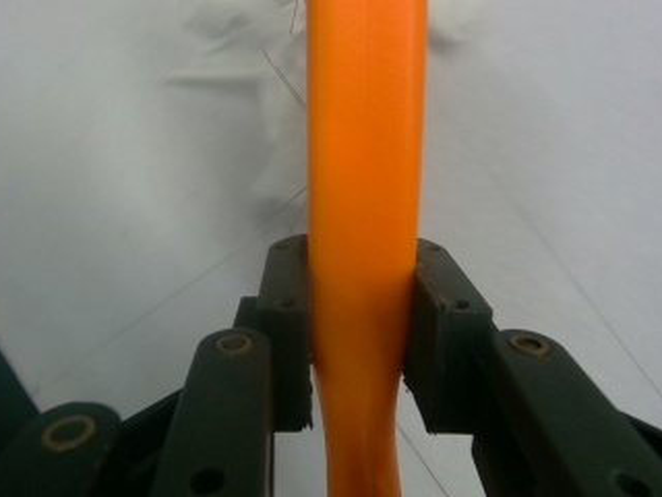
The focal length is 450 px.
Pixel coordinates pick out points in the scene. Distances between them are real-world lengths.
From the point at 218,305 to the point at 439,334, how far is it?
0.114m

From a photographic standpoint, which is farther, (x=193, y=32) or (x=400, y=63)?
(x=193, y=32)

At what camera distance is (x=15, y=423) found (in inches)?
6.45

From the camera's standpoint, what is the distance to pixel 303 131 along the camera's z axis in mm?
181

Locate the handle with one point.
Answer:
(363,156)

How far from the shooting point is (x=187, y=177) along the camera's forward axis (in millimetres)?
177

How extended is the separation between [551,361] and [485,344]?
0.010m

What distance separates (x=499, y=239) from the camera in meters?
0.185

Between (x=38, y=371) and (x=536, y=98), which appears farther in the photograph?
(x=536, y=98)

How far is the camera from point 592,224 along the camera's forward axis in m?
0.190

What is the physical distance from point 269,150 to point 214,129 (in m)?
0.024

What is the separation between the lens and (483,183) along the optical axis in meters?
0.188

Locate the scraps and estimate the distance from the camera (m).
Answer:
[236,63], 0.183 m

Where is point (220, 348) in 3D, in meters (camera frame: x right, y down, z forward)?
(-0.017, 0.016, 0.070)

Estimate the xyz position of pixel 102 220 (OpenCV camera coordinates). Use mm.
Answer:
(-90, -11, 173)

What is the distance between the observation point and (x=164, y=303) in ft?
0.561

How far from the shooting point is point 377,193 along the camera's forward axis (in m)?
0.085

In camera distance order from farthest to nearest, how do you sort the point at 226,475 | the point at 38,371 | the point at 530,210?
the point at 530,210 > the point at 38,371 > the point at 226,475

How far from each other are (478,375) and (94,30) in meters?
0.197
